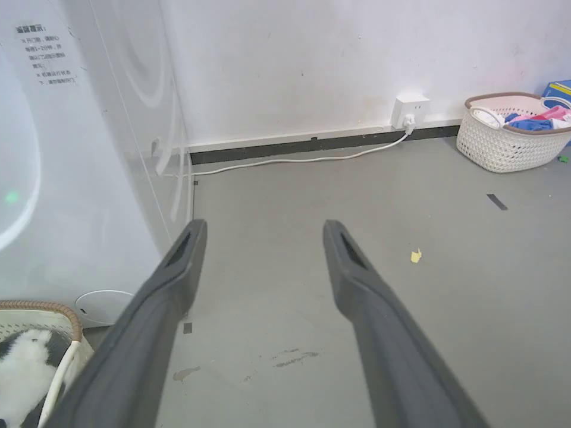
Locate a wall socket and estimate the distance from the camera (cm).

(408,110), 102.2 cm

